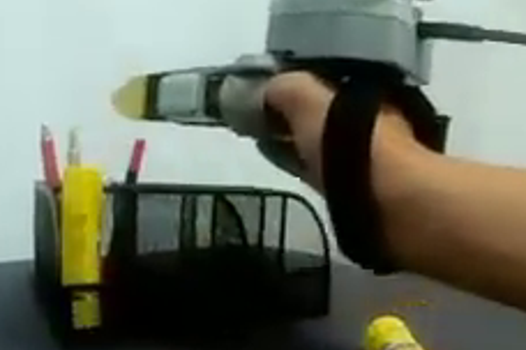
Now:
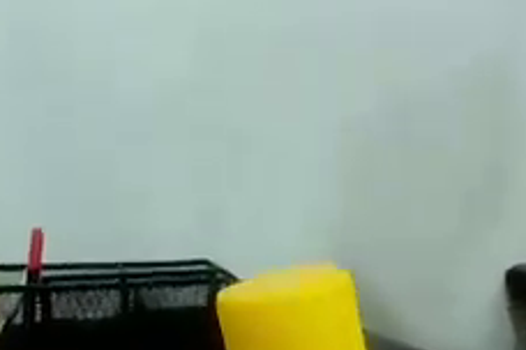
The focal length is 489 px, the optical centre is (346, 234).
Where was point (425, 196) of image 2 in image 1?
hidden
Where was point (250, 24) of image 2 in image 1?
[260, 1]
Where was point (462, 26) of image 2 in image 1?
[431, 14]
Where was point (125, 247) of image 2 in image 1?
hidden
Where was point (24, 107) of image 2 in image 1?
[69, 57]
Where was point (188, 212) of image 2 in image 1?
[205, 162]
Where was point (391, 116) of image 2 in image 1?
hidden
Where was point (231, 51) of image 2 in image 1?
[245, 23]
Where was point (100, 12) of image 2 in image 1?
out of view
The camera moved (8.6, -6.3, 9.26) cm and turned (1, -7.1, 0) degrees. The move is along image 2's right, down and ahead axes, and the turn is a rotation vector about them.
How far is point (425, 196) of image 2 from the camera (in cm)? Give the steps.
Same point in image 1: hidden, so can't triangulate
Depth by eye ≈ 89.0 cm
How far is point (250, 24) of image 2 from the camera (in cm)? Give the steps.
Same point in image 1: (260, 1)
Lens distortion: too large to triangulate
Depth by eye ≈ 61.8 cm
